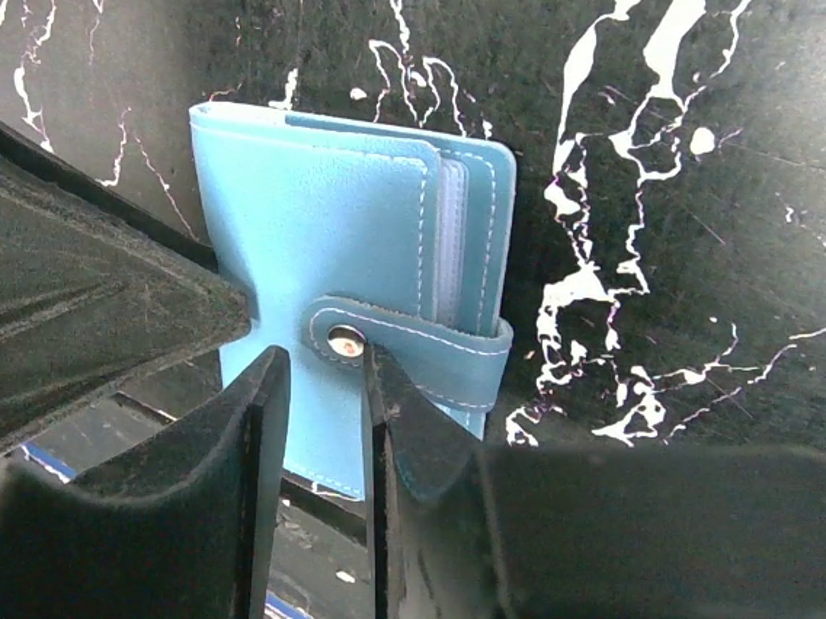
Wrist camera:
Please report the distance between the fingertips and the card holder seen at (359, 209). Give it in cm. Answer in a sentence. -> The distance from the fingertips to the card holder is 3.7 centimeters.
Current distance from fingertips to the metal snap, in cm? Answer in a sentence. -> The separation between the fingertips and the metal snap measures 0.8 centimeters.
